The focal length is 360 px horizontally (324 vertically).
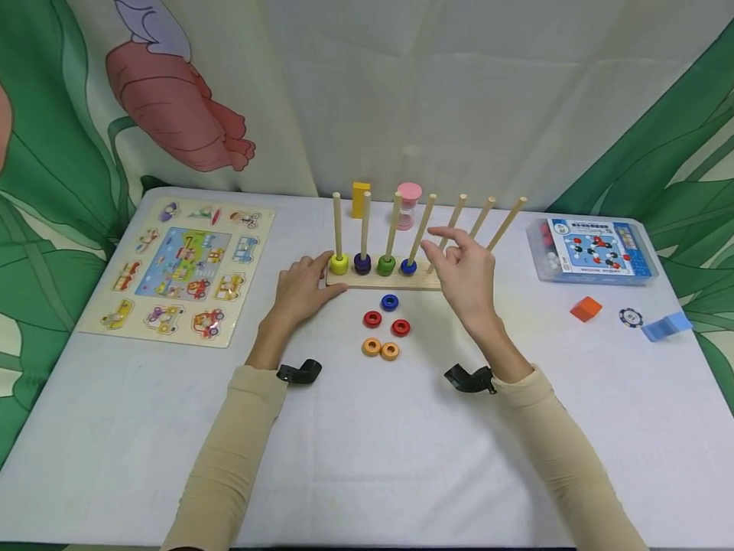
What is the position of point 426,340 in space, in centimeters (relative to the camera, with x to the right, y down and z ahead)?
(9.4, 11.3, 56.3)

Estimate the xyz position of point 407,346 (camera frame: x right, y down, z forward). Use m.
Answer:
(0.063, 0.123, 0.560)

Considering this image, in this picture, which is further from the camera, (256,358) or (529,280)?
(529,280)

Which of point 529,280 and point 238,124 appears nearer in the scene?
point 238,124

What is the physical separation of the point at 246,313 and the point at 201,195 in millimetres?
301

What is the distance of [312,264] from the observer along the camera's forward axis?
1.928 ft

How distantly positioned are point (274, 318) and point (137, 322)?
0.733ft

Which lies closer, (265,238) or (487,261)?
(487,261)

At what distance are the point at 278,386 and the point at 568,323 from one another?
0.489 m

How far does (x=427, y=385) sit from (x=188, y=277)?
429 mm

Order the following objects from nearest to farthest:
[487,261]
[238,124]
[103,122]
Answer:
[487,261] < [238,124] < [103,122]

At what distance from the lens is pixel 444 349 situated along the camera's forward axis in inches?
21.73

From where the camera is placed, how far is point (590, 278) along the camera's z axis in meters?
0.623

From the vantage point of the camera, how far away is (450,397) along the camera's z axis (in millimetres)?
520

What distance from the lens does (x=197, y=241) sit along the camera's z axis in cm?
63.8

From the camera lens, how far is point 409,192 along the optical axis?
1.966 feet

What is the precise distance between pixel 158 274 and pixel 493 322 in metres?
0.526

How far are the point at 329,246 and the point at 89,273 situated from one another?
37.7 centimetres

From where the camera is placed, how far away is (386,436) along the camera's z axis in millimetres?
486

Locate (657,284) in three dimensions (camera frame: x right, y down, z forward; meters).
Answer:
(0.530, 0.017, 0.631)

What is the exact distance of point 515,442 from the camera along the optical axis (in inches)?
19.20

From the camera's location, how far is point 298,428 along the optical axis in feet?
1.616

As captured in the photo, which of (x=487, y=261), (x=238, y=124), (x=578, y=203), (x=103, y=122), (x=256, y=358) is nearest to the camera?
(x=487, y=261)
